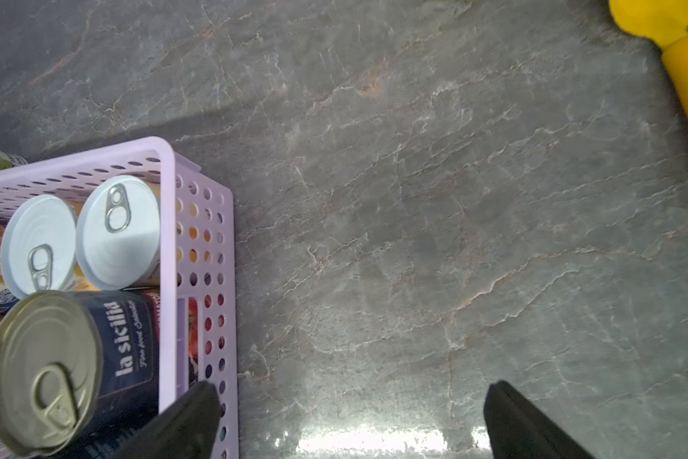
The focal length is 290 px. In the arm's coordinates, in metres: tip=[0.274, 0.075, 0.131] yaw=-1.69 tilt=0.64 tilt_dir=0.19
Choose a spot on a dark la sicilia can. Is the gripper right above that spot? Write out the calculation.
Dark la sicilia can: pixel (72, 360)
Where the gripper would land: (385, 336)
Offset right in the image ≈ -0.143 m
Offset up in the image ≈ 0.000 m
Image right, in the arm's axes = (cos(yaw), sin(yaw)) = (cos(-1.69), sin(-1.69)) = (-0.119, -0.993)
Image up, in the arm's axes = (-sin(yaw), cos(yaw)) = (0.993, -0.119)
Move = offset right × image right + offset up × image up = -0.143 × (-0.119, -0.993) + 0.000 × (0.993, -0.119) = (0.017, 0.142) m
Goal = tip + move = (0.274, 0.075) + (0.017, 0.142) = (0.291, 0.217) m
Distance to move = √(0.017² + 0.142²) = 0.143 m
Lined up (within 0.02 m)? 0.143 ≥ 0.02, so no
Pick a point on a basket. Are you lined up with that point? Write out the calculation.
Basket: pixel (203, 232)
Where the gripper would land: (385, 336)
Offset right in the image ≈ -0.123 m
Offset up in the image ≈ 0.068 m
Image right, in the arm's axes = (cos(yaw), sin(yaw)) = (cos(-1.69), sin(-1.69)) = (-0.119, -0.993)
Image up, in the arm's axes = (-sin(yaw), cos(yaw)) = (0.993, -0.119)
Move = offset right × image right + offset up × image up = -0.123 × (-0.119, -0.993) + 0.068 × (0.993, -0.119) = (0.082, 0.114) m
Goal = tip + move = (0.274, 0.075) + (0.082, 0.114) = (0.356, 0.189) m
Distance to move = √(0.082² + 0.114²) = 0.140 m
Lined up (within 0.02 m)? 0.140 ≥ 0.02, so no
